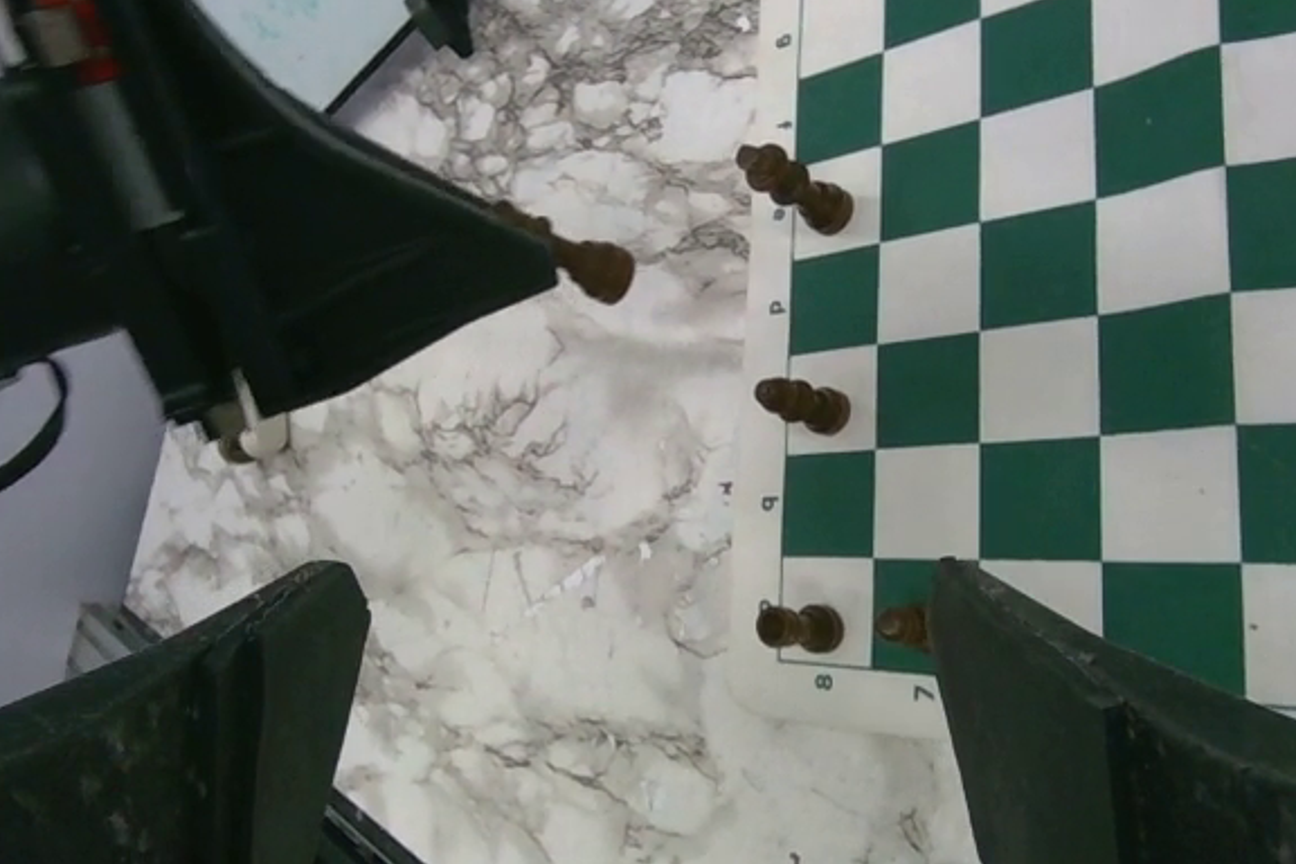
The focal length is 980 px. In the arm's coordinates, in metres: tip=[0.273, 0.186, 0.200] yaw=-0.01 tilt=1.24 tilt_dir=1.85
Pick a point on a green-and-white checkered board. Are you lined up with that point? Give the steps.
Green-and-white checkered board: pixel (1204, 313)
Going straight down, the gripper lands at: (1060, 644)
Error right in the picture ≈ 0.052 m
Error up in the picture ≈ 0.089 m
Picture right, in the arm's axes = (cos(yaw), sin(yaw)) = (cos(-0.01), sin(-0.01)) = (1.000, -0.010)
Picture up, in the arm's axes = (-sin(yaw), cos(yaw)) = (0.010, 1.000)
Move = error right × picture right + error up × picture up = 0.052 × (1.000, -0.010) + 0.089 × (0.010, 1.000) = (0.053, 0.088) m
New position = tip + move = (0.273, 0.186) + (0.053, 0.088) = (0.326, 0.274) m
Length of the move = √(0.053² + 0.088²) = 0.103 m
Lined up (within 0.02 m)? 0.103 ≥ 0.02, so no
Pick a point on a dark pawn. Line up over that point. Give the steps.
Dark pawn: pixel (779, 178)
Going straight down, the gripper lands at: (1060, 644)
Error right in the picture ≈ -0.060 m
Error up in the picture ≈ 0.153 m
Picture right, in the arm's axes = (cos(yaw), sin(yaw)) = (cos(-0.01), sin(-0.01)) = (1.000, -0.010)
Picture up, in the arm's axes = (-sin(yaw), cos(yaw)) = (0.010, 1.000)
Move = error right × picture right + error up × picture up = -0.060 × (1.000, -0.010) + 0.153 × (0.010, 1.000) = (-0.058, 0.154) m
New position = tip + move = (0.273, 0.186) + (-0.058, 0.154) = (0.215, 0.340) m
Length of the move = √((-0.058)² + 0.154²) = 0.165 m
Lined up already (within 0.02 m)? 0.165 ≥ 0.02, so no
